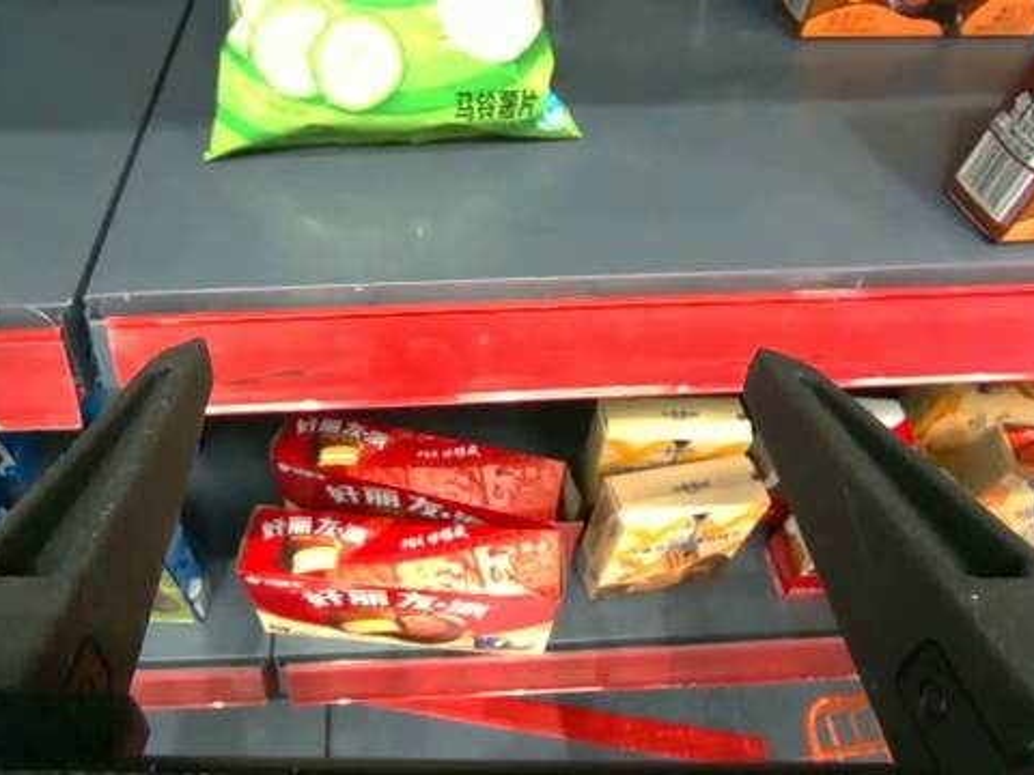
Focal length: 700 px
Input: What's the overall length of the small box @ (410, 582), in meters?
Output: 0.234
Input: Based on this photo, what's the distance between the red edge strip @ (755, 664) and the green chip bag @ (347, 72), in meters?
Output: 0.580
